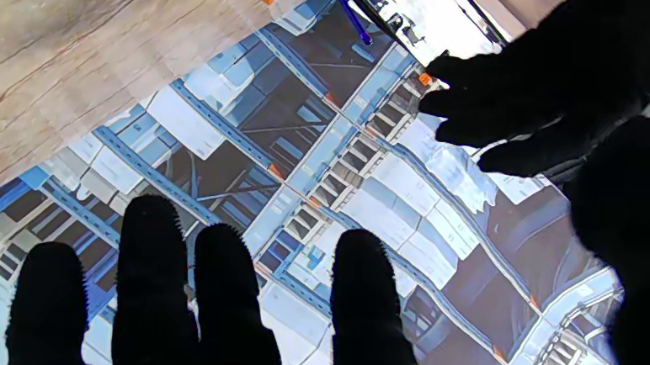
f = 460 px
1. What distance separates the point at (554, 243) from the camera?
about 105.0 centimetres
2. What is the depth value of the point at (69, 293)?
about 10.1 centimetres
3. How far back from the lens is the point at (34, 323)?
about 9.6 centimetres
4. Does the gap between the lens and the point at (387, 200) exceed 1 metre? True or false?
false
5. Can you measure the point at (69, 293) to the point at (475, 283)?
about 77.6 centimetres
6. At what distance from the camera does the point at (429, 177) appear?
about 89.5 centimetres
